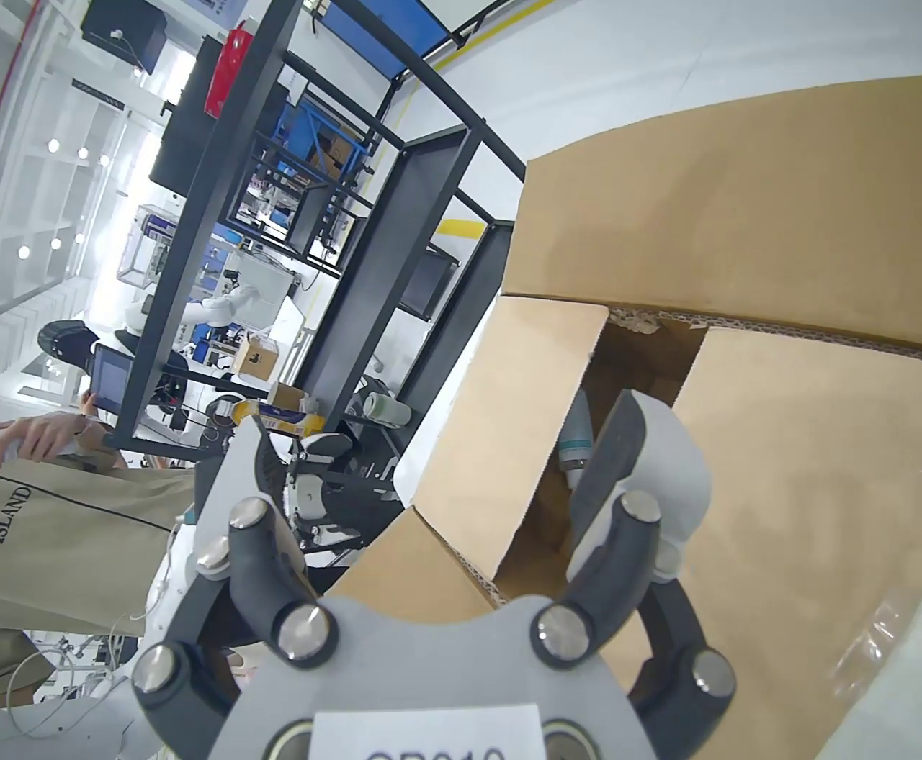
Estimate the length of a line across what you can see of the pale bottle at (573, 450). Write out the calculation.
Actual size: about 10.2 cm
Opposite edges: (568, 485), (583, 391)
Size in the image = sqrt((583 - 568)^2 + (485 - 391)^2) = 95 px
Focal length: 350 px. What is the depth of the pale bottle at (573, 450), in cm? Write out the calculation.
Distance from the camera = focal length * actual size / size in the image = 350 * 10.2 / 95 = 37.6 cm
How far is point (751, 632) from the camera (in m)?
0.15
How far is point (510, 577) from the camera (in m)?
0.29
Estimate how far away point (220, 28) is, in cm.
293.7
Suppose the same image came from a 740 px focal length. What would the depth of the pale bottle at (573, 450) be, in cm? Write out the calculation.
Distance from the camera = focal length * actual size / size in the image = 740 * 10.2 / 95 = 79.5 cm
